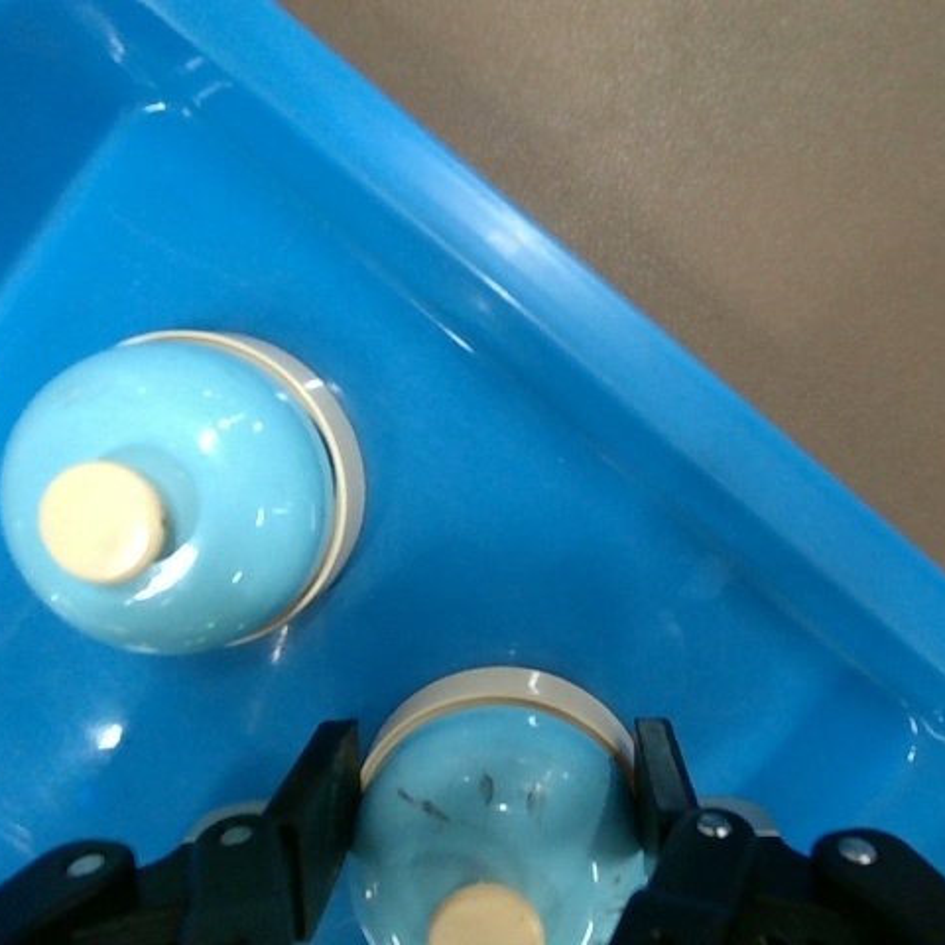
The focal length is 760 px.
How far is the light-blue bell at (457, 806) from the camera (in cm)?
14.0
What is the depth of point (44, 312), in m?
0.159
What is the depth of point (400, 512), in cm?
16.3
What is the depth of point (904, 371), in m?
0.159
